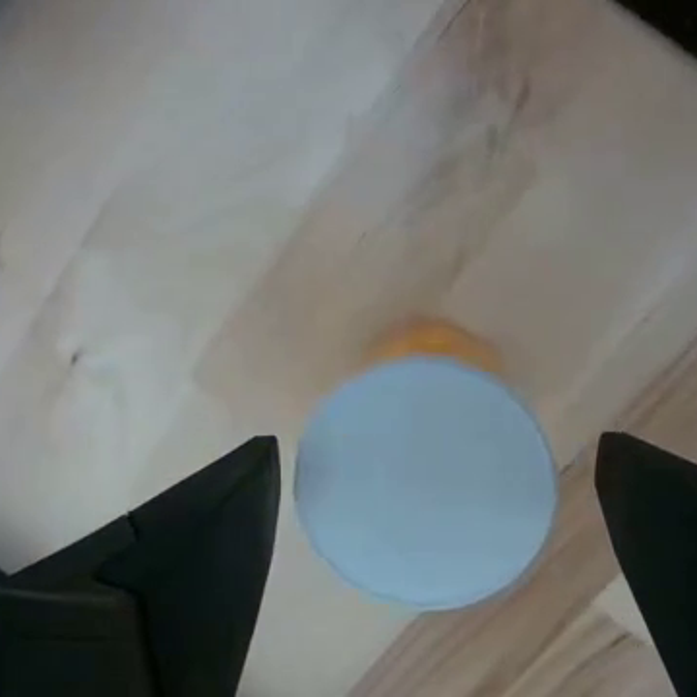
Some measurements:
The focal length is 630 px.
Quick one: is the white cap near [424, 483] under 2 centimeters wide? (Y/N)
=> N
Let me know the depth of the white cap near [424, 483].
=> 11.0 centimeters
